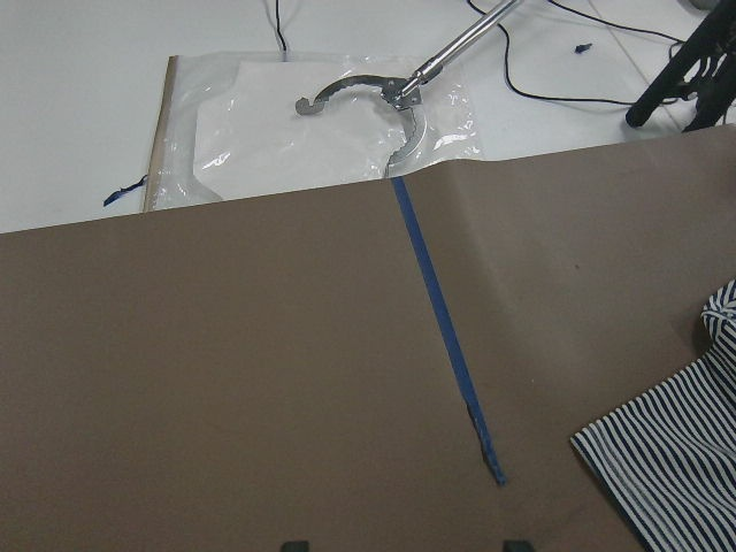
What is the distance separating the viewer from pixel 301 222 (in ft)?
1.43

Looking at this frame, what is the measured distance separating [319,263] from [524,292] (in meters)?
0.16

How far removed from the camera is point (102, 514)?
0.32 m

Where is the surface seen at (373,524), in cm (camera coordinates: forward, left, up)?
(32.8, -0.3, -15.1)

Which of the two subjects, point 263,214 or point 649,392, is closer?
point 649,392

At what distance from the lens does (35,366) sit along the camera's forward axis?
1.191ft

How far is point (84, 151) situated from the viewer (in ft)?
1.92

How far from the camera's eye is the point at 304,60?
0.68 metres

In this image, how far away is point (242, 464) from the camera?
1.118 ft

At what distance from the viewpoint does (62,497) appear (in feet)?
1.06

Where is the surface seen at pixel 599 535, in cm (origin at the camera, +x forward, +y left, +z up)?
(33.3, -14.4, -16.0)

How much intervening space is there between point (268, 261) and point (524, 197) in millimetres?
226

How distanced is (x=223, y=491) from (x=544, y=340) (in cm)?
24.5

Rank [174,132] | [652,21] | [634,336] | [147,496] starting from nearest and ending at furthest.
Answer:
[147,496] < [634,336] < [174,132] < [652,21]

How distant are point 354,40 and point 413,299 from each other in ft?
1.48

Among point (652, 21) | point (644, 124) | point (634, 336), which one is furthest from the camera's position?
point (652, 21)

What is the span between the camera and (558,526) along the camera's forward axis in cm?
33.4

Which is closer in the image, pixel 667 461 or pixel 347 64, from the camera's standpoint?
pixel 667 461

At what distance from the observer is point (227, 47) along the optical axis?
68.3cm

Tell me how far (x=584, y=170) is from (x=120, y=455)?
43.5 cm

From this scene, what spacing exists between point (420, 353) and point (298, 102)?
1.202 ft

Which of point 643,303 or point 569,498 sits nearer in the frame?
point 569,498

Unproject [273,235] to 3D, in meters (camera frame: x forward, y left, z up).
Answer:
(0.428, 0.076, 0.035)
